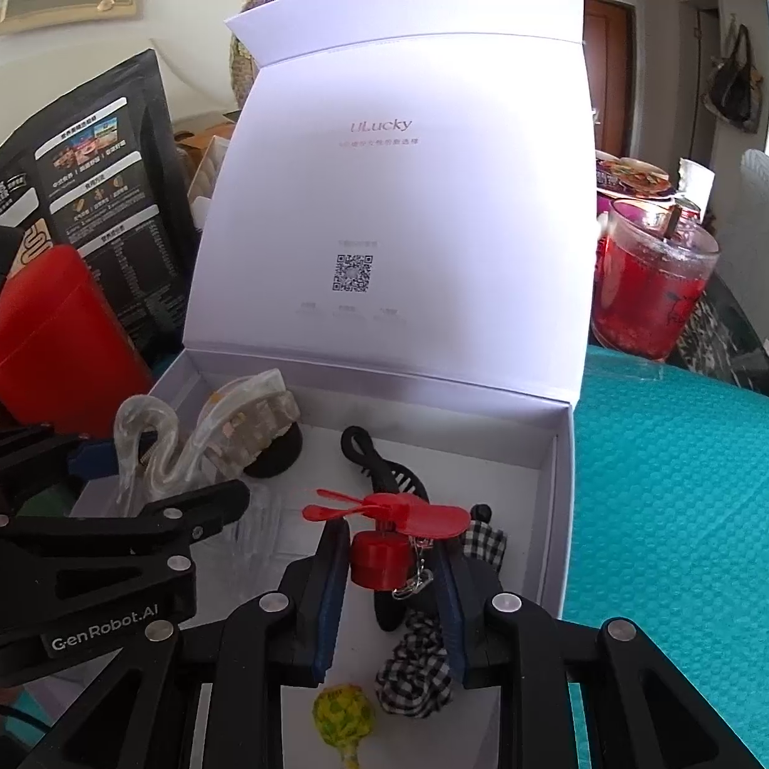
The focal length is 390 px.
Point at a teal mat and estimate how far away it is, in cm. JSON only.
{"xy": [711, 533], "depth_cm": 15.4}
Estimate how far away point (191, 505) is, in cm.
12.6
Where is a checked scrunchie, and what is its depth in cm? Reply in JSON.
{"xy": [416, 670], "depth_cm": 12.3}
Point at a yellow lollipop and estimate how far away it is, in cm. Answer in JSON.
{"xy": [342, 714], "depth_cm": 11.5}
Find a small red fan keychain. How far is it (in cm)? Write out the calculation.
Position in the image: (379, 538)
Opposite edges: (365, 587), (393, 493)
Size in the image = √((393 - 365)² + (587 - 493)²) = 98 px
True size ≈ 3.0 cm
Distance from the camera = focal length · true size / size in the image = 390 · 3.0 / 98 = 11.9 cm
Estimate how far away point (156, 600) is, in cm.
8.0
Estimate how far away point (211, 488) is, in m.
0.14
